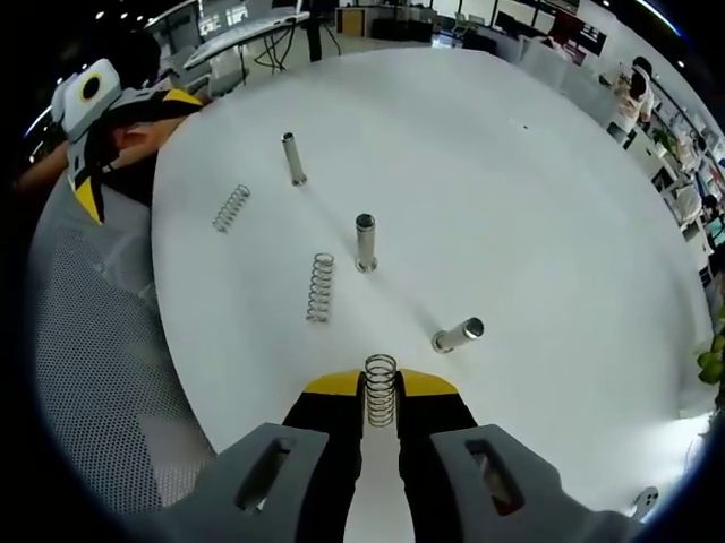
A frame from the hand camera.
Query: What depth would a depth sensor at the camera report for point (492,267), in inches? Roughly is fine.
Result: approx. 8 inches
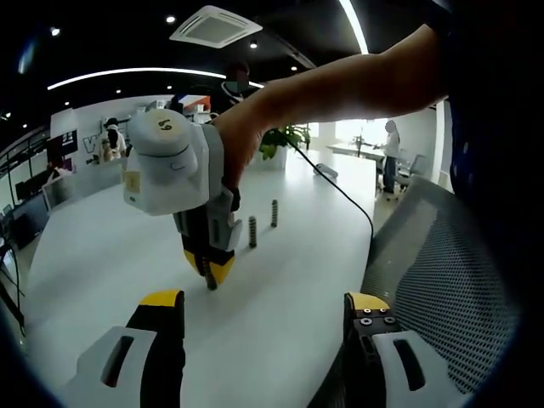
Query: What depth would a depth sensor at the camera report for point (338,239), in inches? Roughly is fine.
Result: approx. 14 inches
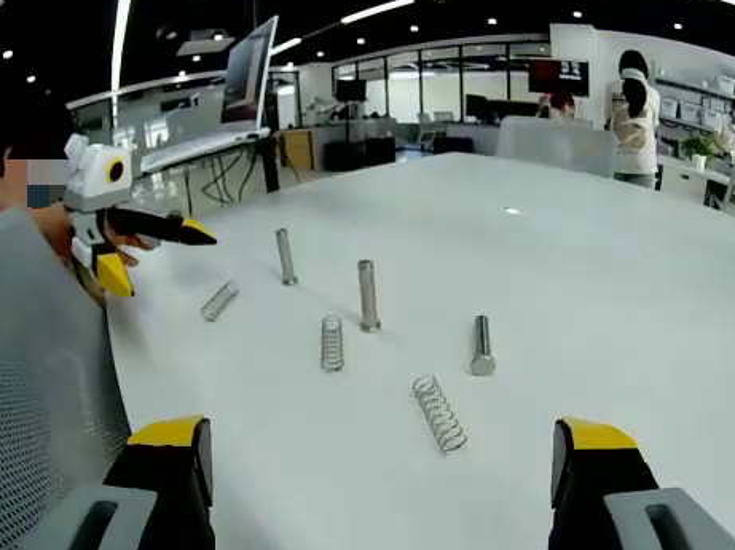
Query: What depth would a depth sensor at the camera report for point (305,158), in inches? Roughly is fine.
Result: approx. 199 inches
